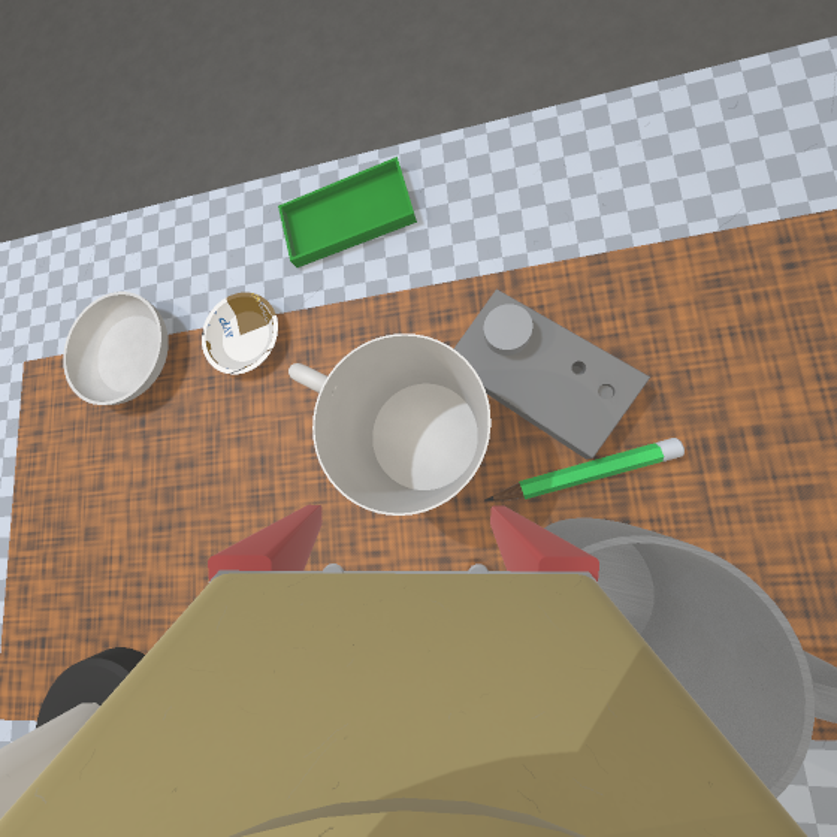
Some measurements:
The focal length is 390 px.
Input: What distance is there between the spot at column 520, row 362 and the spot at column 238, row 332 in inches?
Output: approximately 8.1 inches
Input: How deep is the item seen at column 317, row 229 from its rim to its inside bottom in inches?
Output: approximately 0.3 inches
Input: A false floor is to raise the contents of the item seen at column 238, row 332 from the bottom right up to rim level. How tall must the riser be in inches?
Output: approximately 0.3 inches
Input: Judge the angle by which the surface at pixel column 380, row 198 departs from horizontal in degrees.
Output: approximately 0 deg
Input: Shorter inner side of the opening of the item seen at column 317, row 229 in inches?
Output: approximately 1.7 inches
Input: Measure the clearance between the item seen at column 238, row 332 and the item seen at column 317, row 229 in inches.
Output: approximately 1.3 inches
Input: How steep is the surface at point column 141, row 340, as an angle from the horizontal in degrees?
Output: approximately 0 deg
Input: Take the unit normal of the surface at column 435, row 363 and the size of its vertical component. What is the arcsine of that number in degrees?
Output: approximately 7 deg
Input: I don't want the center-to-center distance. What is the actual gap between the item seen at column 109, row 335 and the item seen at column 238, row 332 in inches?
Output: approximately 1.0 inches
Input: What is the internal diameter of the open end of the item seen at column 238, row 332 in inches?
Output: approximately 2.2 inches
